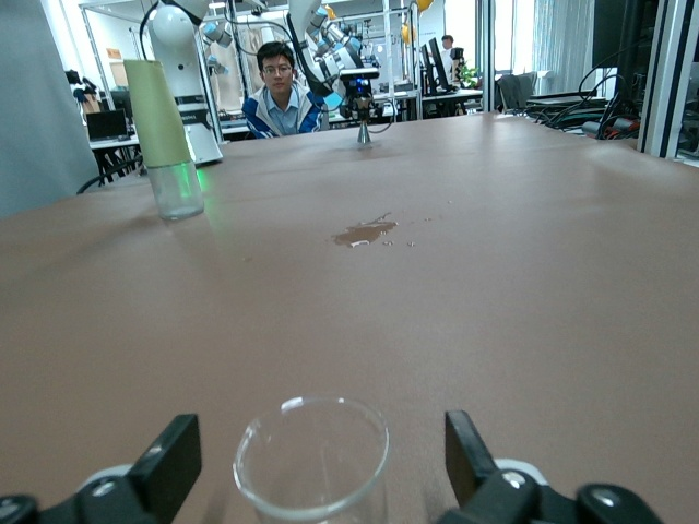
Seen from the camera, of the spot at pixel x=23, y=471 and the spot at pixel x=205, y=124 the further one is the spot at pixel x=205, y=124.
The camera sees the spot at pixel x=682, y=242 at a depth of 38.0 cm.
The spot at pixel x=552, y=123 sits 121.7 cm from the camera.
